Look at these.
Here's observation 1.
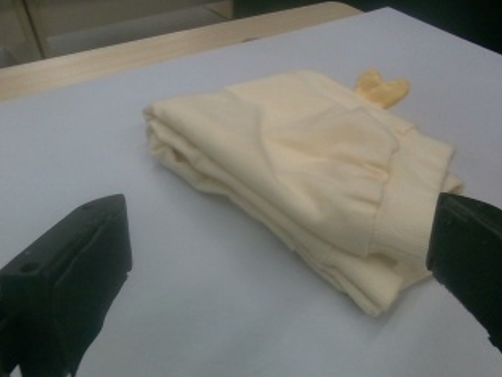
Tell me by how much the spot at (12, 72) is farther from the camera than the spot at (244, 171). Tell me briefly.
The spot at (12, 72) sits 15.1cm further back.

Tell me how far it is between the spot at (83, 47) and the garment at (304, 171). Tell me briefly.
Somewhere around 148.5cm.

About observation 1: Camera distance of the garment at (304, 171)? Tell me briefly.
Estimated at 19.5cm.

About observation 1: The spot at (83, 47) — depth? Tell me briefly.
Roughly 137.1cm.

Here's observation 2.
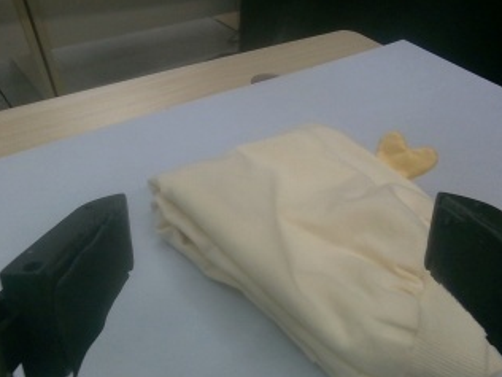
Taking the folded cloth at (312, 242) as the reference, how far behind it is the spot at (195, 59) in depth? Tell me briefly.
Just about 138.5cm.

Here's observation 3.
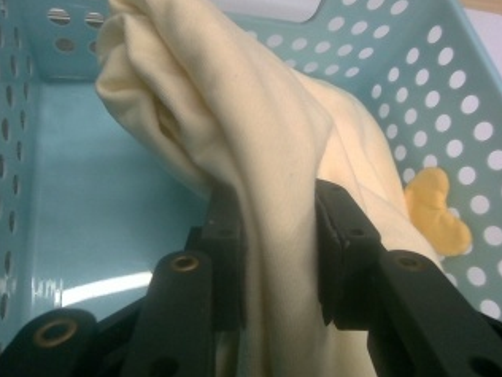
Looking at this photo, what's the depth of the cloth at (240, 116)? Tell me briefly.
Close to 9.2cm.

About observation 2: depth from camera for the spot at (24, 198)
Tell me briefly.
The depth is 24.0cm.

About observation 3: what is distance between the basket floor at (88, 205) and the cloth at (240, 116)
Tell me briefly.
About 10.4cm, straight-line.

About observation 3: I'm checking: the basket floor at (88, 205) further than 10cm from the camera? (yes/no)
Yes

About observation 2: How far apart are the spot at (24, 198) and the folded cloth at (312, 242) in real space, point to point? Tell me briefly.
About 20.2cm.

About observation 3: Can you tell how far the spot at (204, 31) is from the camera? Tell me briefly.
Estimated at 9.4cm.

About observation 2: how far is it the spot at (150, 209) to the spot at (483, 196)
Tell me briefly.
Roughly 27.7cm in a straight line.

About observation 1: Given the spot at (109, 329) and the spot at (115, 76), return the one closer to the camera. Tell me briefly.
It's the spot at (109, 329).

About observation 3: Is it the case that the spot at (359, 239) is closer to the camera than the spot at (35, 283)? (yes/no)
Yes

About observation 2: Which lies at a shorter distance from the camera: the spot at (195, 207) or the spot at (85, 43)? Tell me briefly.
The spot at (195, 207) is closest.

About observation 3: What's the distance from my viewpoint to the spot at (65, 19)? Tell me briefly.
The spot at (65, 19) sits about 15.2cm away.

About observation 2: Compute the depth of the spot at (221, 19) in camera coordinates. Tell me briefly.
Close to 183.8cm.

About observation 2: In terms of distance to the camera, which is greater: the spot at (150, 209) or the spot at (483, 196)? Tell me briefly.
Probably the spot at (483, 196).

